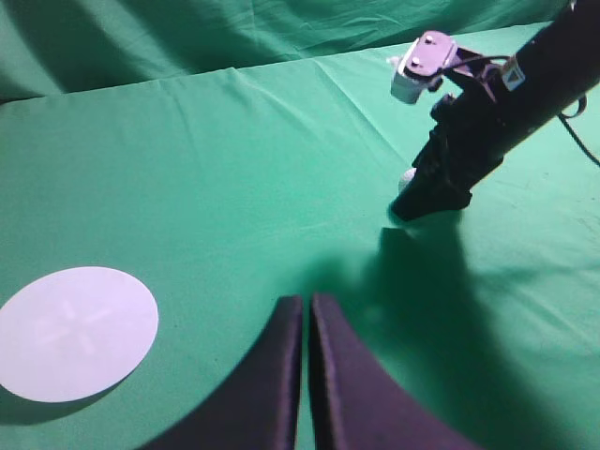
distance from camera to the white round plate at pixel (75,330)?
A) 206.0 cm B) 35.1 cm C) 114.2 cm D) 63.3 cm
B
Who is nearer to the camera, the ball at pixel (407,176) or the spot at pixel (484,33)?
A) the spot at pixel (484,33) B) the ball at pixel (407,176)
B
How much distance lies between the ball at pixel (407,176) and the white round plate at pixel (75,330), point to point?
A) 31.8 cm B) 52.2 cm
A
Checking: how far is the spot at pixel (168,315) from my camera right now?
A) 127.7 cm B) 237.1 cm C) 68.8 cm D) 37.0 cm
D
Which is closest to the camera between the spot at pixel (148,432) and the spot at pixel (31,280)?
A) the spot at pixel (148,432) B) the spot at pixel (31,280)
A
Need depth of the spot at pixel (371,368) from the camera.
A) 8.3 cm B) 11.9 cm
A
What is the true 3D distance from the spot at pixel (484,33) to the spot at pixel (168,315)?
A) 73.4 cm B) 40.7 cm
A
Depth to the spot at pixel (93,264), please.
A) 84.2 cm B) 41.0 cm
B
